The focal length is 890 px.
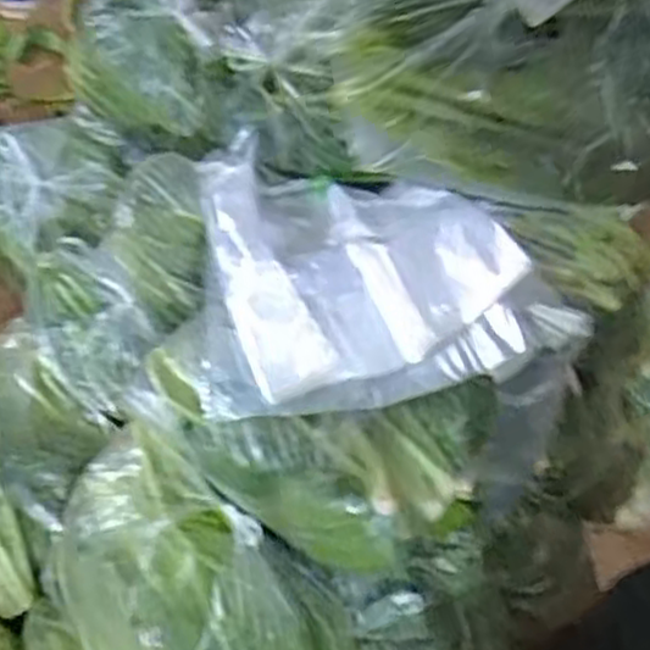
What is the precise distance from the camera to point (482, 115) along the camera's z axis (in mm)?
705

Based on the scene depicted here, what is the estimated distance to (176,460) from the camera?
3.245ft

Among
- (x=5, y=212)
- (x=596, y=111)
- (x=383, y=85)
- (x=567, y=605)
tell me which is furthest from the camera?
(x=5, y=212)

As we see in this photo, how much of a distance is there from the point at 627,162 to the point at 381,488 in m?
0.42

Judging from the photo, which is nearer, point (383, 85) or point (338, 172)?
point (383, 85)

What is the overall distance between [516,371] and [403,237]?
24.0cm

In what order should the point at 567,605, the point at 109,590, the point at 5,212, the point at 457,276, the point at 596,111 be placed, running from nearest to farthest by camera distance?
the point at 596,111 → the point at 109,590 → the point at 457,276 → the point at 567,605 → the point at 5,212

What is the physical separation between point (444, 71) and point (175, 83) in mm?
1178

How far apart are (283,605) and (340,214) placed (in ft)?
1.94

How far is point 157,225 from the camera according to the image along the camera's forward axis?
4.268ft

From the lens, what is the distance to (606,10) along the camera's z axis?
0.65 meters

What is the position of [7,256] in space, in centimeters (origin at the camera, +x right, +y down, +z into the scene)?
(-61.7, -13.4, 174.5)

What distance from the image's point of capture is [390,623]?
1.04 metres

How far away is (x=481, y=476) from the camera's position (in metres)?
1.05

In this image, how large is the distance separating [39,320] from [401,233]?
0.61 meters

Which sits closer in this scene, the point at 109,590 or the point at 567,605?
the point at 109,590

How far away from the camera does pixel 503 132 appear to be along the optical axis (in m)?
0.70

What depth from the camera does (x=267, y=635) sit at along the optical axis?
0.88m

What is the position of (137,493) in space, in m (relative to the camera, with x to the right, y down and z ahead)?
(-0.201, 0.180, 0.968)

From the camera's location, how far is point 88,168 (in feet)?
5.96

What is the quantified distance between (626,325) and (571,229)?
0.537 ft

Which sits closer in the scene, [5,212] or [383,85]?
[383,85]

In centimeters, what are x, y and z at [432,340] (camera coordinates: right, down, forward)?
(12.3, 1.8, 101.3)
